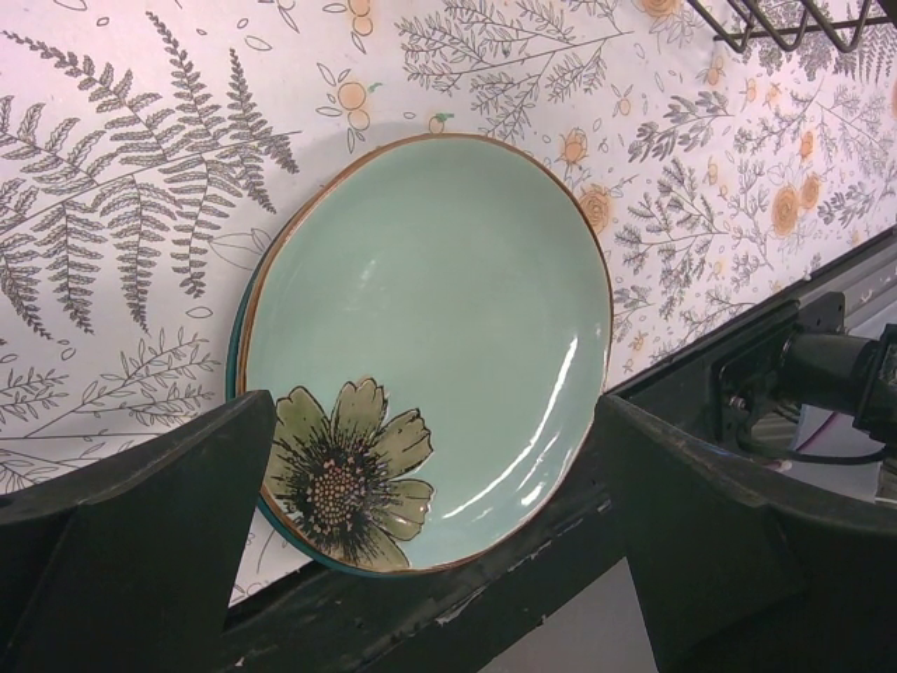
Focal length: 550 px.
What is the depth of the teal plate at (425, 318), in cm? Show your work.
Real size ≈ 19.3 cm
Edge pixels: (335, 565), (503, 146)
Size in the image = √((503 - 335)² + (565 - 146)²) = 451 px
Distance = focal length · real size / size in the image = 550 · 19.3 / 451 = 23.5 cm
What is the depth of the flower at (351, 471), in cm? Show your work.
Real size ≈ 7.8 cm
Edge pixels: (337, 560), (366, 379)
Size in the image = √((366 - 337)² + (560 - 379)²) = 183 px
Distance = focal length · real size / size in the image = 550 · 7.8 / 183 = 23.4 cm
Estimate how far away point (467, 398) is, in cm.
27.7
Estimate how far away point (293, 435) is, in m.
0.222
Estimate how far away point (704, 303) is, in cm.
39.7
